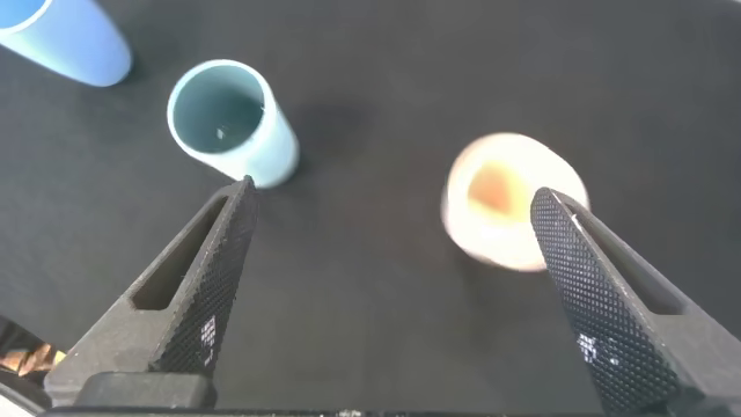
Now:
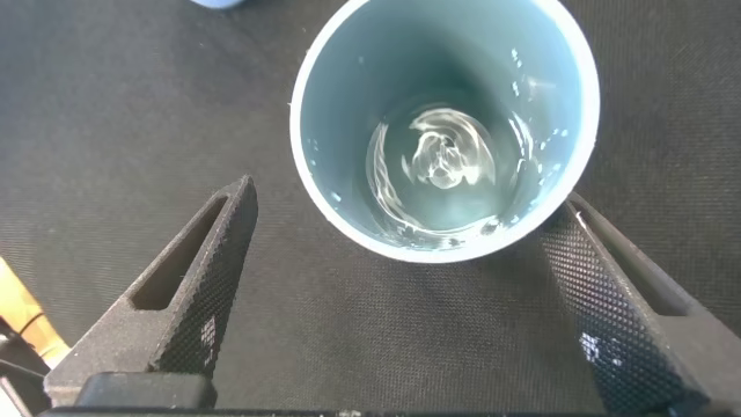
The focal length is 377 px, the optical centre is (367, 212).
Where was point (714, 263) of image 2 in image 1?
[381, 158]
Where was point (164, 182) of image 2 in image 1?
[88, 194]
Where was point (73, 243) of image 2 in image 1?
[24, 251]
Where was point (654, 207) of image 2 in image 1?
[353, 141]
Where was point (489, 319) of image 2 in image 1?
[292, 214]
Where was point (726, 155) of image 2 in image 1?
[375, 111]
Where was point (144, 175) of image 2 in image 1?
[72, 193]
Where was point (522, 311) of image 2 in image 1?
[307, 205]
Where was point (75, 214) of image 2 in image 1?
[22, 231]
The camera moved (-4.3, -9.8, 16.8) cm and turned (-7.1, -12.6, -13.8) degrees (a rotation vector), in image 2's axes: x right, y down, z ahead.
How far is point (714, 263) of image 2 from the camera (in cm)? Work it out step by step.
Same point in image 1: (381, 158)
Lens distortion: small
Without the rotation = (381, 158) rotated by (7.1, 12.6, 13.8) degrees = (486, 122)
Parallax in x = 486 − 714 = -228 px
Pixels from centre = 486 − 367 = 119 px
Depth = (focal length × move right − pixels from centre × move ahead) / parallax = (377 × (-4.3) − 119 × 16.8) / (-228) = (-1621.1 − 1999.2) / (-228) = -3620.3 / (-228) = 15.9 cm
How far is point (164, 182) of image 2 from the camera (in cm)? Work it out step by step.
Same point in image 1: (88, 194)
Lens distortion: small
Without the rotation = (88, 194) rotated by (7.1, 12.6, 13.8) degrees = (211, 101)
Parallax in y = 101 − 182 = -81 px
Pixels from centre = 101 − 212 = -111 px
Depth = (focal length × move down − pixels from centre × move ahead) / parallax = (377 × (-9.8) − (-111) × 16.8) / (-81) = (-3694.6 − (-1864.8)) / (-81) = -1829.8 / (-81) = 22.6 cm
